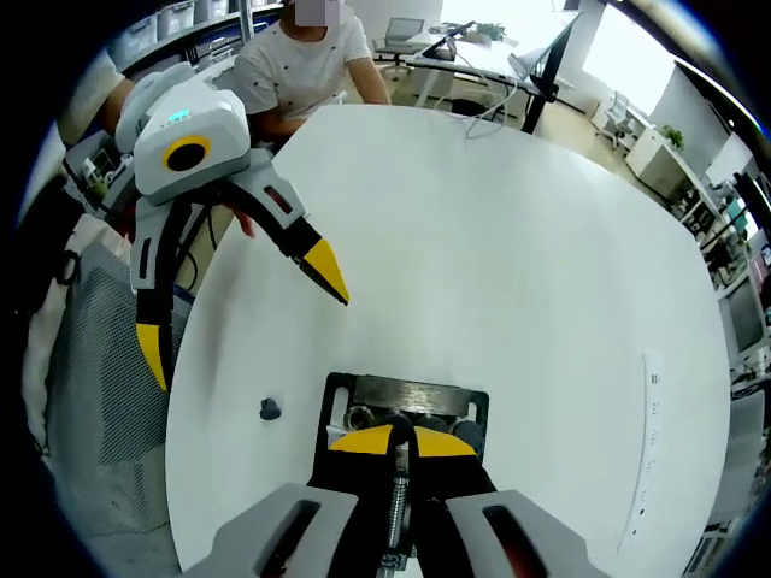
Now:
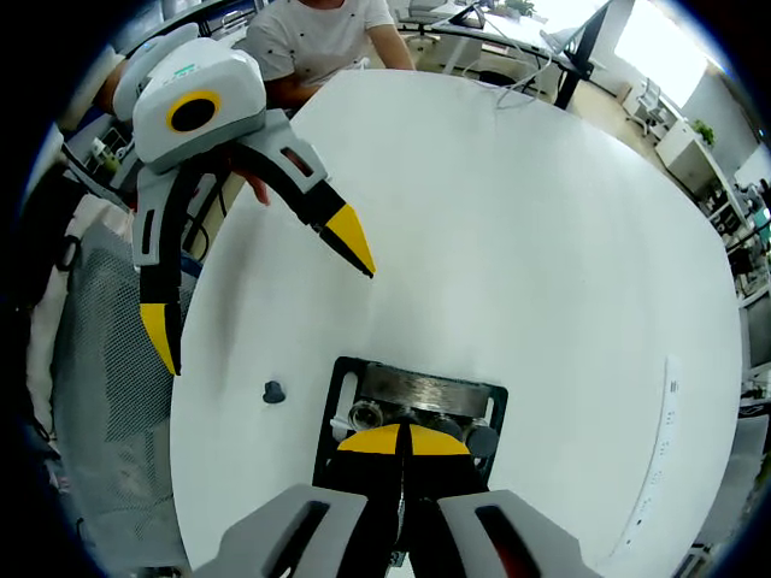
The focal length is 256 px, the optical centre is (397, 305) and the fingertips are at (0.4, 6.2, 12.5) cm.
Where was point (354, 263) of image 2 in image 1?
[331, 292]
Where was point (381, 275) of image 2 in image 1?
[357, 299]
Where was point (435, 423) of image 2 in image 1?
[422, 422]
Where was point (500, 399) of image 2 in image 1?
[482, 401]
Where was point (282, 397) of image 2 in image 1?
[278, 413]
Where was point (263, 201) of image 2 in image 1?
[249, 234]
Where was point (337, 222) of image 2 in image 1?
[314, 255]
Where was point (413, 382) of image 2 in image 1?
[400, 388]
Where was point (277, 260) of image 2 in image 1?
[264, 288]
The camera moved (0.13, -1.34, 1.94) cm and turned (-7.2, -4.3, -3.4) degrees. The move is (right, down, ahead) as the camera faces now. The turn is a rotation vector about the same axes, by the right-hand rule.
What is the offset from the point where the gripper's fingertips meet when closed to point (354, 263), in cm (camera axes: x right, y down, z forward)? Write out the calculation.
In image 1: (331, 292)
Lens distortion: small
Corrected for the turn = (331, 292) rotated by (7.2, 4.3, 3.4) degrees = (352, 257)
Parallax in y = 257 - 263 = -6 px, too small to triangulate
Depth by eye: about 16.7 cm
Right of the camera = (x - centre x) * depth / focal length = (354 - 397) * 16.7 / 256 = -2.8 cm
Down from the camera = (y - centre y) * depth / focal length = (263 - 305) * 16.7 / 256 = -2.7 cm
Offset = (right, down, depth) - fingertips = (-2.8, -2.7, 16.7) - (0.4, 6.2, 12.5) = (-3.2, -8.9, 4.2) cm
Between the fingers? no
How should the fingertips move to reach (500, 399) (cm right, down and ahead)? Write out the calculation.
In image 1: (482, 401)
Lens distortion: noticeable, but triangulation still works here
Corrected for the turn = (482, 401) rotated by (7.2, 4.3, 3.4) degrees = (495, 373)
Parallax in y = 373 - 399 = -26 px
Pixels from centre = 373 - 305 = 68 px
Depth = (focal length * move down - pixels from centre * move ahead) / parallax = (256 * (-1.34) - 68 * 1.94) / (-26) = (-343.04 - 131.92) / (-26) = -474.96 / (-26) = 18.3 cm
Right of the camera: about 8.2 cm
Down from the camera: about 7.5 cm
Offset = (right, down, depth) - fingertips = (8.2, 7.5, 18.3) - (0.4, 6.2, 12.5) = (7.8, 1.3, 5.8) cm
Between the fingers? no
